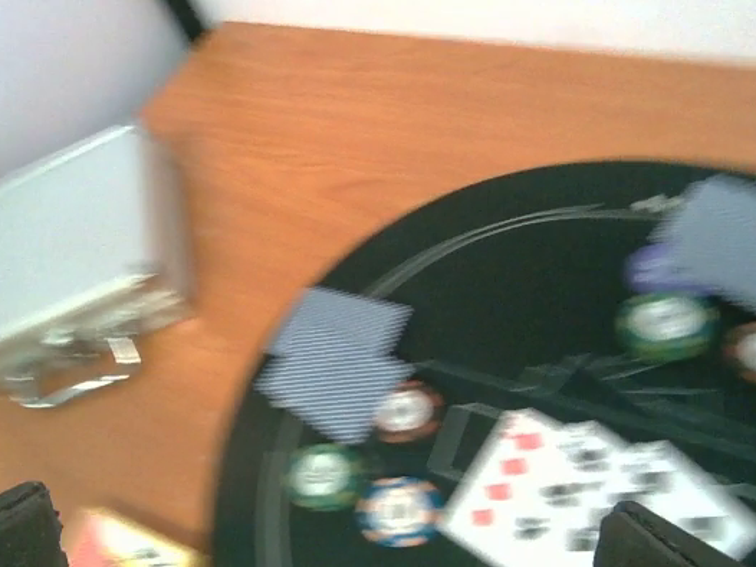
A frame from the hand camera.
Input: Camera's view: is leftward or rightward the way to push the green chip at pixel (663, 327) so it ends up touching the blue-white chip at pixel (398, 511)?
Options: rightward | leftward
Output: leftward
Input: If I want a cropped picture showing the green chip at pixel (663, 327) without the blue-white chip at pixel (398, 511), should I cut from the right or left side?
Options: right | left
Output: left
